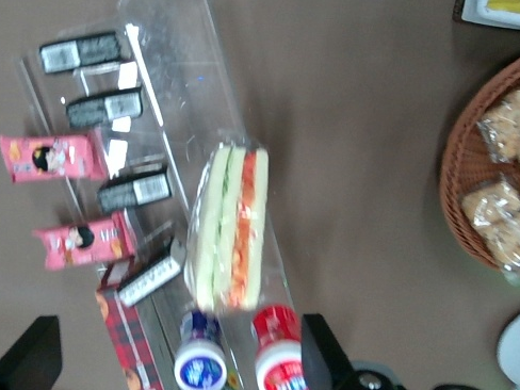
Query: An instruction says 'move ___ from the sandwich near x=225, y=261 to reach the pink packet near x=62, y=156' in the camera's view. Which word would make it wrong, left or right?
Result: right
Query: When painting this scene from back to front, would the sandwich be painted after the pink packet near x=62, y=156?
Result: yes
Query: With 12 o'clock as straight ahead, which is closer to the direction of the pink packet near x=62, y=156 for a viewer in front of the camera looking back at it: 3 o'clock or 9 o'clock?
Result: 3 o'clock
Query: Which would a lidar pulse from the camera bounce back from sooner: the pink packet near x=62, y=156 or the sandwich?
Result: the sandwich
